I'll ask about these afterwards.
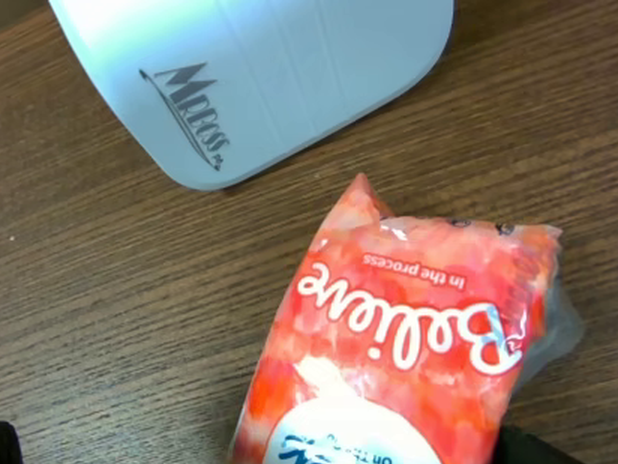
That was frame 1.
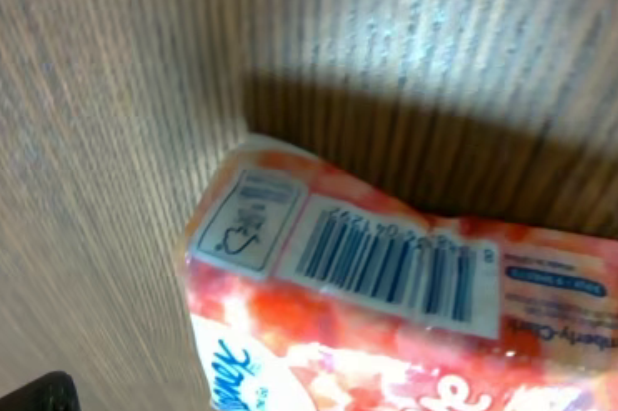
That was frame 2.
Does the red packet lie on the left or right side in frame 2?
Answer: right
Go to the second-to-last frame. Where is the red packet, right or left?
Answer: right
